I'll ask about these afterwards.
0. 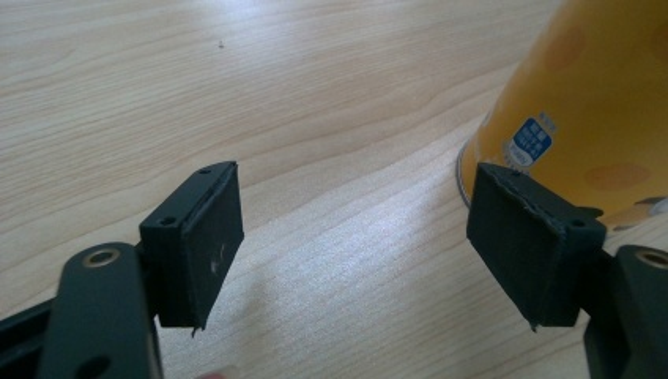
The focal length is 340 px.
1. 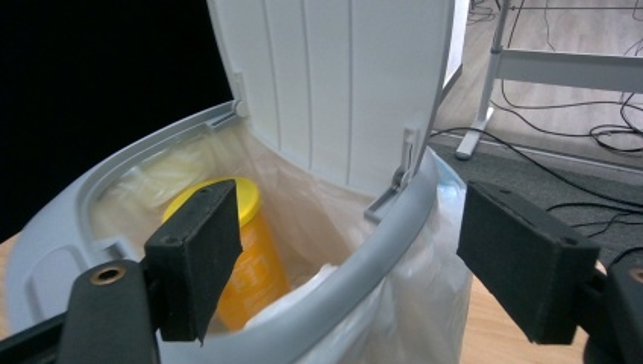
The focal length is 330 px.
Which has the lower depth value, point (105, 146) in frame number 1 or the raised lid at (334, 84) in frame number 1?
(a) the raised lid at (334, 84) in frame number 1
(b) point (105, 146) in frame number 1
a
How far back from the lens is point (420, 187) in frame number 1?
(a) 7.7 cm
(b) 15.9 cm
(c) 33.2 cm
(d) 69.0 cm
b
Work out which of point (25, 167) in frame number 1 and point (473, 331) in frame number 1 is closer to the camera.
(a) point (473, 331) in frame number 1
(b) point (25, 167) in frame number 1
a
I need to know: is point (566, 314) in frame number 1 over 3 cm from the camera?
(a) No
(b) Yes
b
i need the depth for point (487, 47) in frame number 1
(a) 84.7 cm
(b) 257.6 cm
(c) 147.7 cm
b
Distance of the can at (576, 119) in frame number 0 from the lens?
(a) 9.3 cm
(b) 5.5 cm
a
